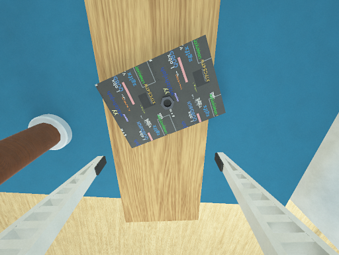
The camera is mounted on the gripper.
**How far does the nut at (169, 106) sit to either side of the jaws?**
right 7 millimeters

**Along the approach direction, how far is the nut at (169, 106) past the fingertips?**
192 millimeters

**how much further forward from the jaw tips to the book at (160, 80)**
205 millimeters

